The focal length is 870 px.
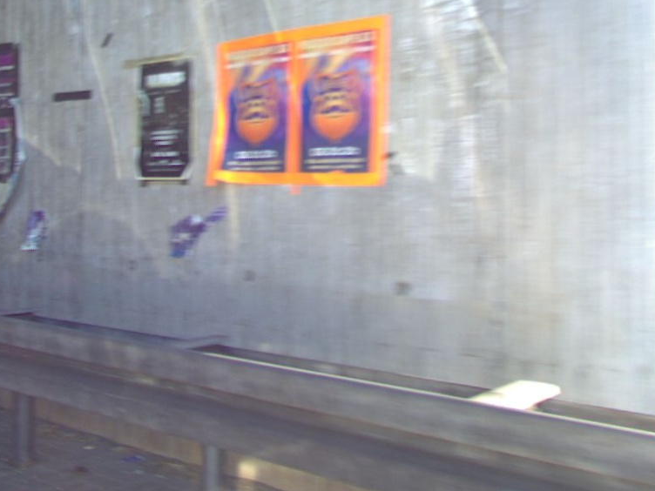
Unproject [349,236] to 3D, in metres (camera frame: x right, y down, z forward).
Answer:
(0.09, -0.04, 3.60)

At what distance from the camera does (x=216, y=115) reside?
4.02m

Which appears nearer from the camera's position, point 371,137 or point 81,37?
point 371,137

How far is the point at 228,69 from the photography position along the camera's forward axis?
156 inches

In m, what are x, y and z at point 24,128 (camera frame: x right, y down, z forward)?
(-1.78, -0.67, 5.02)

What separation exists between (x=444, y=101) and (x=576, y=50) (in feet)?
1.69

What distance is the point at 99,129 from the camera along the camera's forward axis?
15.0 feet

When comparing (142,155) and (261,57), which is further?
(142,155)

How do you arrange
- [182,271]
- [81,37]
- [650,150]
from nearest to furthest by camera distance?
[650,150] < [182,271] < [81,37]

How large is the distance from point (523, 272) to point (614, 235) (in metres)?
0.34

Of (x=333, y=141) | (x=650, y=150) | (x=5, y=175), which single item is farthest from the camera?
(x=5, y=175)

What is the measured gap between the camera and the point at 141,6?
4303 mm

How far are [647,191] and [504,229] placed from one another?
50 cm

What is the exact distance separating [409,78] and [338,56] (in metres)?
0.37

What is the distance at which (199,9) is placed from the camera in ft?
13.4

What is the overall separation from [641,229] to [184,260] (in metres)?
2.13

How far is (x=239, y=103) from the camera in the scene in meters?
3.94

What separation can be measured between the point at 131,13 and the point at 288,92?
1155 millimetres

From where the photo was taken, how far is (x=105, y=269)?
4.58 meters

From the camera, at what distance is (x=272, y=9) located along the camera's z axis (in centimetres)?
379

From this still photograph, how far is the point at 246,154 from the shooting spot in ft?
12.9

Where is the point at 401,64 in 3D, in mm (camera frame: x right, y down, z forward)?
(292, -693, 3396)

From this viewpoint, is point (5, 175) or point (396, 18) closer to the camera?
point (396, 18)
